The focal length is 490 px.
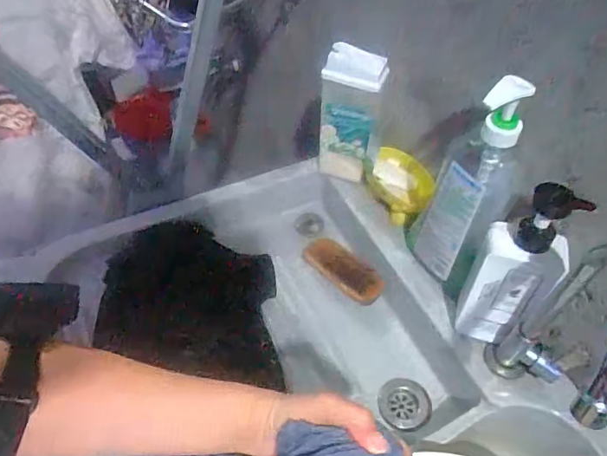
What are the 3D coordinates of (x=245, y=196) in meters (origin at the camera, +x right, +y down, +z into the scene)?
(-0.093, -0.051, 0.785)

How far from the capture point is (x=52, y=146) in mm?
777

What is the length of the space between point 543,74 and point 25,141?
71.8cm

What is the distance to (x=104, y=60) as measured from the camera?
28.92 inches

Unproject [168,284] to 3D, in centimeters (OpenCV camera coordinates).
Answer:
(-19.1, 8.0, 69.2)

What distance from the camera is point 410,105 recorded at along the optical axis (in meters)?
0.667

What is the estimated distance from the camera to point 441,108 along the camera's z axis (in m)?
0.655

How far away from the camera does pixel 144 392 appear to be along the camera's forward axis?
0.364 m

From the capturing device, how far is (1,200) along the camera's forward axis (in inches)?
32.11

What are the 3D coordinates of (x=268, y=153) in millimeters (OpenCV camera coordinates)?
(-85, -183, 1200)

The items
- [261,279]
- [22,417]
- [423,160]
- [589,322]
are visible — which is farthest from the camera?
[423,160]

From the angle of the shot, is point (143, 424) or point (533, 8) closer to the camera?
point (143, 424)

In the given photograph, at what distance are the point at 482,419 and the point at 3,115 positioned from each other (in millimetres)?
773

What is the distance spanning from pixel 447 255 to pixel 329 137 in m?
0.248

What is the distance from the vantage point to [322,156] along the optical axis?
768 mm

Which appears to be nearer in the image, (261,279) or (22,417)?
(22,417)

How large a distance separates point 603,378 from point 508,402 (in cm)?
24.8

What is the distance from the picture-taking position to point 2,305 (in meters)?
0.354

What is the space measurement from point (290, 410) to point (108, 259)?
43.1 centimetres

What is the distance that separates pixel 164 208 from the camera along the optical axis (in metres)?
0.748

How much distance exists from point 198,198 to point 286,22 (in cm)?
47.2

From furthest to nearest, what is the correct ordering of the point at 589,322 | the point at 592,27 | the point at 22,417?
1. the point at 589,322
2. the point at 592,27
3. the point at 22,417

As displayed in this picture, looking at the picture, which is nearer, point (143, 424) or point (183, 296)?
point (143, 424)
